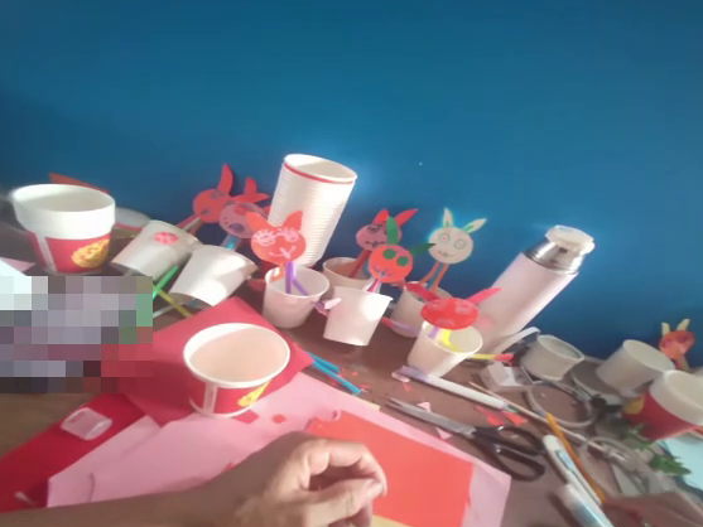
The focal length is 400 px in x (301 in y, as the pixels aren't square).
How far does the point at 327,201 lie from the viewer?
0.416 metres

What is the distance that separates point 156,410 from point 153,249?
0.214m

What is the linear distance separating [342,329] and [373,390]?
89 mm

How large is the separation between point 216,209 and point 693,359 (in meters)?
0.695

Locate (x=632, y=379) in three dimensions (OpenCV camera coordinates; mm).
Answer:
(376, 206, 485)

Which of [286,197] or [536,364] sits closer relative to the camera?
[286,197]

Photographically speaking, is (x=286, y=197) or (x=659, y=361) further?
(x=659, y=361)

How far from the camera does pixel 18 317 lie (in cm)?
34.0

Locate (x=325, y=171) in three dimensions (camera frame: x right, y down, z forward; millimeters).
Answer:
(-25, -122, 409)

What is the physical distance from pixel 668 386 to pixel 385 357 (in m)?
0.314

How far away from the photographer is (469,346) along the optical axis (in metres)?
0.411

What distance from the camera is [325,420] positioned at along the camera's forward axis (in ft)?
1.142

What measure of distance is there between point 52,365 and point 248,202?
0.279m

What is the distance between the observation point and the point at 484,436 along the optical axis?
372 millimetres

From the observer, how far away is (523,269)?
1.304 feet

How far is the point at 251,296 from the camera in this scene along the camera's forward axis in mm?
459

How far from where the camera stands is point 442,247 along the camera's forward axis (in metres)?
0.466

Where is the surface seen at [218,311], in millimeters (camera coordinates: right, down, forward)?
(-137, 66, 422)

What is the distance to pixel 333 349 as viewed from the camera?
0.446 m

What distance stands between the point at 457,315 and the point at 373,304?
98 mm
